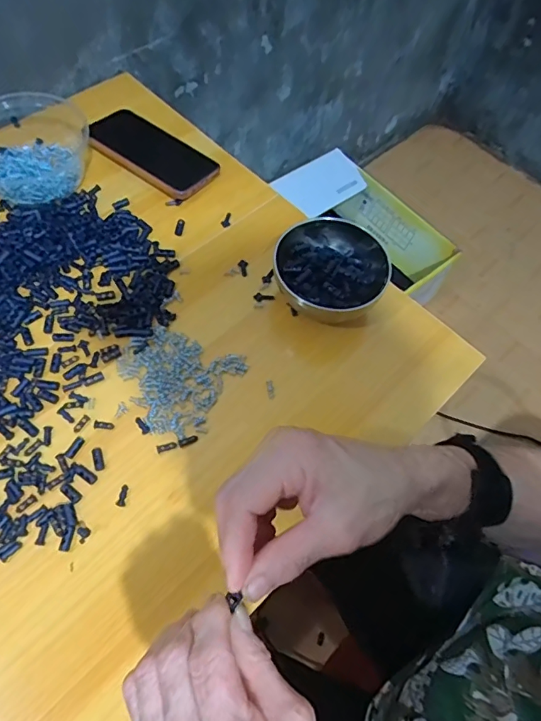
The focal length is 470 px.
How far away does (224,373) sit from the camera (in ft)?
1.461

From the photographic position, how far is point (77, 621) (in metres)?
0.348

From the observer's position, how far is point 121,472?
39.8 centimetres

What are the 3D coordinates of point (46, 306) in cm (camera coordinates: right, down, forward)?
(-22.1, -5.4, 46.8)

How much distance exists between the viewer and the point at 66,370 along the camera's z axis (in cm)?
43.8

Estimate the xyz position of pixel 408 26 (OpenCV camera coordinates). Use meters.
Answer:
(0.316, -0.763, 1.083)

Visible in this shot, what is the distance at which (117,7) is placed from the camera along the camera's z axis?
0.596 metres

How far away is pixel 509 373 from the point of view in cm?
102.9

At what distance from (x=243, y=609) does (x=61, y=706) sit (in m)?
0.184

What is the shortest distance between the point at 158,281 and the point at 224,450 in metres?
0.192

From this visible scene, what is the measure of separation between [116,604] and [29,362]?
0.227 metres

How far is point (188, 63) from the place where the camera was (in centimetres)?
73.4

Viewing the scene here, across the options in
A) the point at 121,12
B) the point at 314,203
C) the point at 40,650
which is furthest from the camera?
the point at 314,203

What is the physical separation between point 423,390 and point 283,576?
0.258 m

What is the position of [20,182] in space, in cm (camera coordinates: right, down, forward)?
(-27.5, -19.6, 52.3)

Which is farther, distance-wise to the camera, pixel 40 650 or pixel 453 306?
pixel 453 306

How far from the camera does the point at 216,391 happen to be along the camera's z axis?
1.437 feet

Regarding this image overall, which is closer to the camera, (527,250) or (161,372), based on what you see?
(161,372)

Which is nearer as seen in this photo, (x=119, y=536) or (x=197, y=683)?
(x=197, y=683)

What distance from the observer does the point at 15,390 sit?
1.396 ft

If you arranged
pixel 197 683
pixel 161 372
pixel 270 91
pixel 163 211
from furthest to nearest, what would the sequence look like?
pixel 270 91
pixel 163 211
pixel 161 372
pixel 197 683

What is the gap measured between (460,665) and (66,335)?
44.4 centimetres

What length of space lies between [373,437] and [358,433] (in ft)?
0.048
